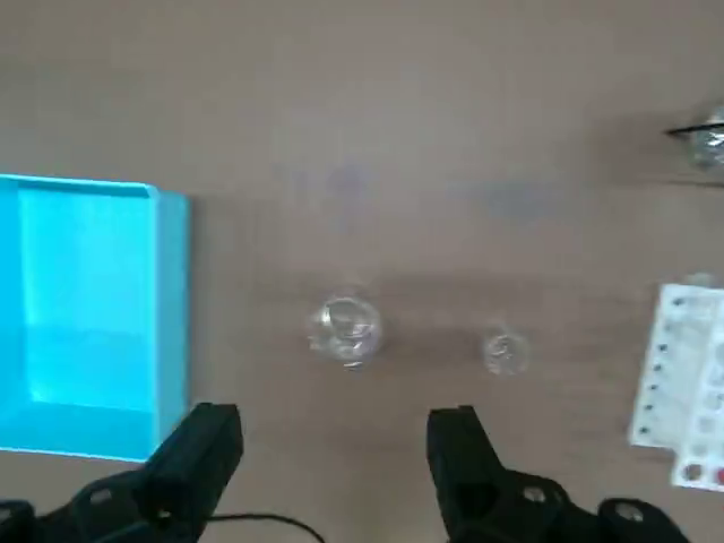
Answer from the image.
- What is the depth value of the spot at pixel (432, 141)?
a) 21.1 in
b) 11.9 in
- a)
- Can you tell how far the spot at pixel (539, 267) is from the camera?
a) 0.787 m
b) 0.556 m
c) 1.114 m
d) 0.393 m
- b)
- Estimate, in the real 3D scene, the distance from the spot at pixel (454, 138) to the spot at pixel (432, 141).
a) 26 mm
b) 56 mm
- a)
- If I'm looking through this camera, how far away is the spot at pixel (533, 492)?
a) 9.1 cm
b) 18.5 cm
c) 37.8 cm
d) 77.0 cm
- a)
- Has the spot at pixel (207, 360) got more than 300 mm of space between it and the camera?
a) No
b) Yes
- b)
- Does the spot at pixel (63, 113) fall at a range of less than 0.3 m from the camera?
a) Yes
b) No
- b)
